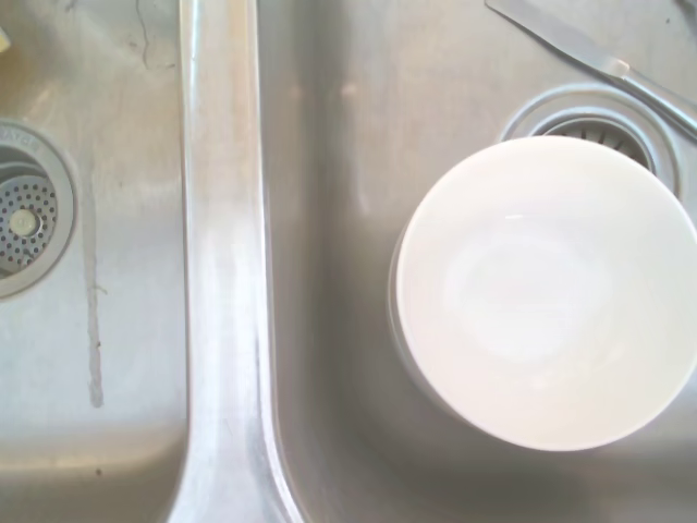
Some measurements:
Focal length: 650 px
Operator: depth of the spot at 166,155 relative to the spot at 257,331, how much more
Robot: around 21 centimeters
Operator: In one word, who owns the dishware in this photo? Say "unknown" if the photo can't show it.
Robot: Unknown
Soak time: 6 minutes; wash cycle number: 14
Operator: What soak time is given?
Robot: 6 minutes
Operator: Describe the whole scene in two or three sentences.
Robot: The photo looks down into a double-basin metal sink. The right basin holds round white dishware partly covering the drain, with a metal knife near the top corner. The left basin has a drain with a strainer, along with some streaks and small bits of dirt.
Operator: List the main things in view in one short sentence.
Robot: There is a metal double sink with two drains, white dishware and a metal knife.
